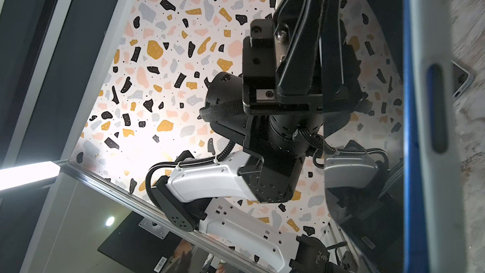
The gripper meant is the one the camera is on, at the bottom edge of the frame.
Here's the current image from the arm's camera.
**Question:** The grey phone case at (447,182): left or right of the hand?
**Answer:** Right

